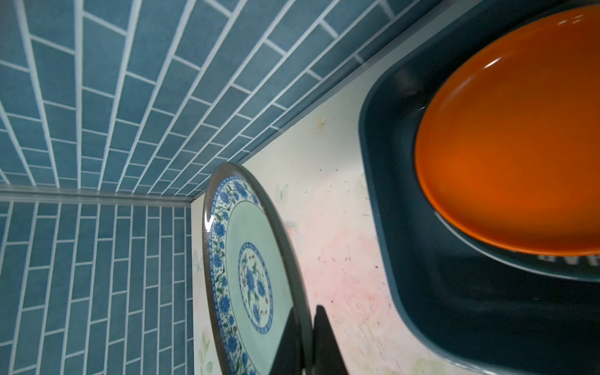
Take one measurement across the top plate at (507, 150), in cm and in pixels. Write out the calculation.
Actual size ≈ 15.2 cm
Opposite edges: (507, 34), (507, 248)
Apparent size = 248 - 34 = 214 px
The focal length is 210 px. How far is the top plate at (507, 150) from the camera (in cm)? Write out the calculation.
Distance from the camera = focal length · actual size / apparent size = 210 · 15.2 / 214 = 14.9 cm
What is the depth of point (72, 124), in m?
0.370
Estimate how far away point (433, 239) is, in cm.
23.4
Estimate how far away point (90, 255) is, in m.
0.626
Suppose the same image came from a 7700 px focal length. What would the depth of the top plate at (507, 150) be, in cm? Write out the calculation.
Distance from the camera = focal length · actual size / apparent size = 7700 · 15.2 / 214 = 546.9 cm
